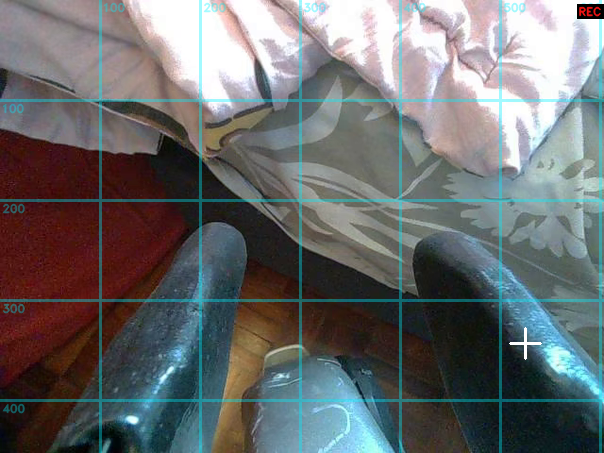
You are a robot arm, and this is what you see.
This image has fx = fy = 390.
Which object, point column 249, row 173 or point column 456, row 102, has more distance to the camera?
point column 249, row 173
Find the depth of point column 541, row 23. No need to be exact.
around 209 mm
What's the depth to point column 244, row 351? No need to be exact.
around 604 mm
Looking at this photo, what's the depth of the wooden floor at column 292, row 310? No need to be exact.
around 624 mm
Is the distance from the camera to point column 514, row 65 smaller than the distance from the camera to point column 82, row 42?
yep
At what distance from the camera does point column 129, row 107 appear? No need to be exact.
around 281 mm
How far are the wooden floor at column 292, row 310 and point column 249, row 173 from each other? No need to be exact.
around 314 mm
